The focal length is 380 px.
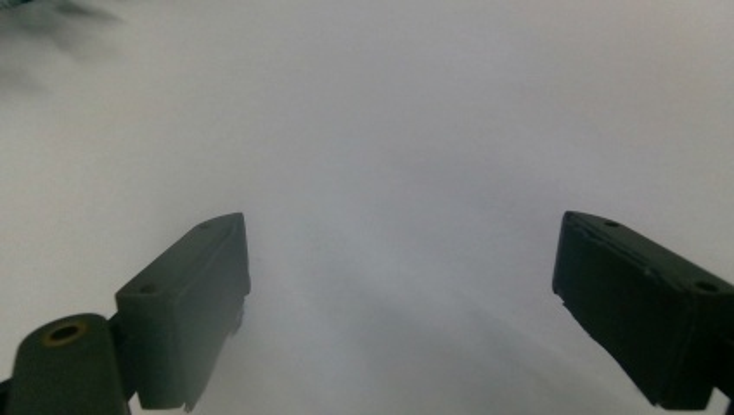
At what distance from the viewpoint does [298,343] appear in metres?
0.131

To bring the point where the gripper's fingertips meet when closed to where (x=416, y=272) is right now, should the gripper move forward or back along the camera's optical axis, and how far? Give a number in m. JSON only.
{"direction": "forward", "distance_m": 0.031}

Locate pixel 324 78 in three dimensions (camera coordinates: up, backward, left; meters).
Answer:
(0.075, -0.219, 0.024)

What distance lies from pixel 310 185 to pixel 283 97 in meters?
0.069

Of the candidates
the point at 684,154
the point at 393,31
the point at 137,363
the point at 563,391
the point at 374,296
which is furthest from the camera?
the point at 393,31

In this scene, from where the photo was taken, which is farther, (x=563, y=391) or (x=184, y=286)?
(x=563, y=391)

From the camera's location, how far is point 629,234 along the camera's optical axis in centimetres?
8.1

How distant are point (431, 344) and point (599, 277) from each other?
0.207ft

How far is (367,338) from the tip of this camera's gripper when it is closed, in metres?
0.044

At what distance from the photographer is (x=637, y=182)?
159 millimetres

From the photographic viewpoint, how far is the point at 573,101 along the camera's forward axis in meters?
0.193

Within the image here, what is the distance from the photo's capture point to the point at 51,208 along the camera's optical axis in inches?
6.90

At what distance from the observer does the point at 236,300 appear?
3.58 inches

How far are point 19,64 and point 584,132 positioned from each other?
35.2cm

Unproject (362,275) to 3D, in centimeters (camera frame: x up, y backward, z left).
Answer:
(-2.6, -14.4, 0.1)

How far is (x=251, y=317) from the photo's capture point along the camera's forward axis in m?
0.138

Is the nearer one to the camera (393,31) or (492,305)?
(492,305)

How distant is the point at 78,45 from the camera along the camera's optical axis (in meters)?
0.264

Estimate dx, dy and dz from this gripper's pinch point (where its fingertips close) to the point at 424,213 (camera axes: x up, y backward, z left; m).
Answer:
(0.004, -0.047, -0.016)

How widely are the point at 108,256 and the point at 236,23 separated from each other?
0.620ft

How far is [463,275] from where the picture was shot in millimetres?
141

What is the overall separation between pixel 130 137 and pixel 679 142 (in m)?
0.271

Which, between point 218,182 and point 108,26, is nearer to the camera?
point 218,182

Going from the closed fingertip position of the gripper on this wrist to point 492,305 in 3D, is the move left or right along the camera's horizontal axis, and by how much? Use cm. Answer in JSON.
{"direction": "right", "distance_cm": 3.6}

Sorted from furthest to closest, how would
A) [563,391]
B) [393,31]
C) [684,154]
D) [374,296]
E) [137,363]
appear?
[393,31] → [684,154] → [374,296] → [563,391] → [137,363]

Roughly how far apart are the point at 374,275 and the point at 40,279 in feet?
0.450

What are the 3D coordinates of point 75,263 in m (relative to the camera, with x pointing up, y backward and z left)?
(-0.024, -0.156, 0.122)
